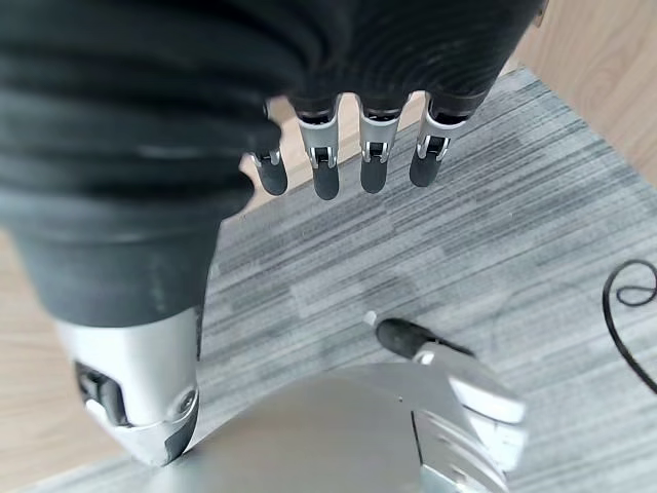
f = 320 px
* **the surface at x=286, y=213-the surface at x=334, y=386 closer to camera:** the surface at x=334, y=386
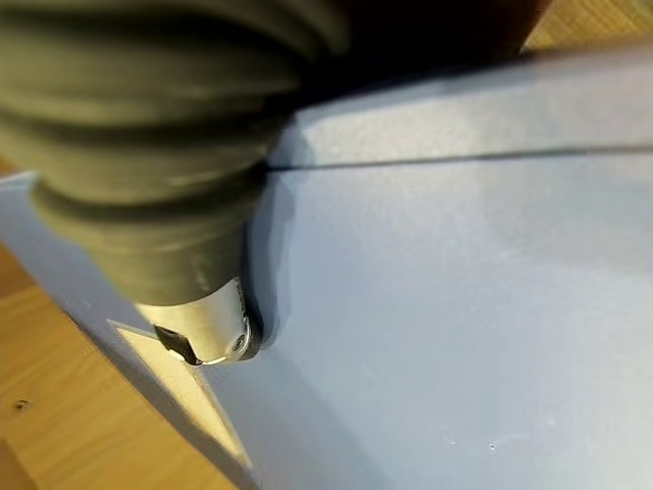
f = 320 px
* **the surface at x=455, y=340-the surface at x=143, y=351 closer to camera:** the surface at x=455, y=340
